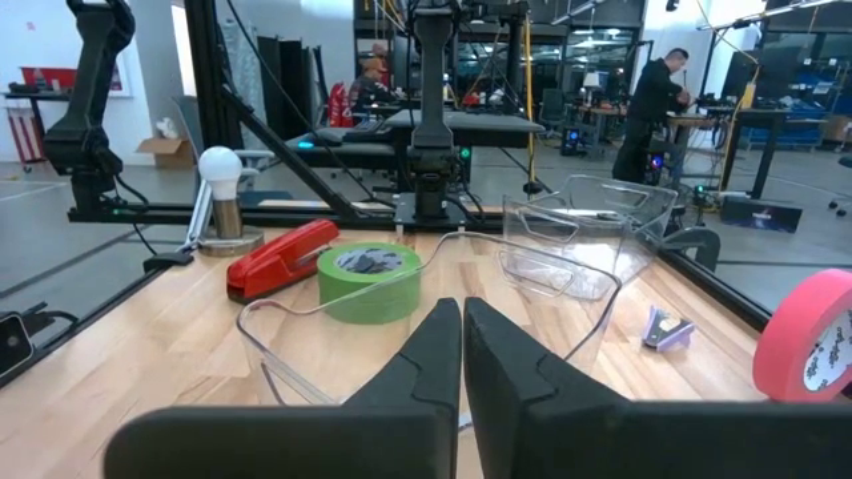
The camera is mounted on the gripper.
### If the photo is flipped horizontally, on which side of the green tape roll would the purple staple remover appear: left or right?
left

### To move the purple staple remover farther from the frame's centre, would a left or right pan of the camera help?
left

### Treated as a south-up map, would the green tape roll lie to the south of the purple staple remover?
yes

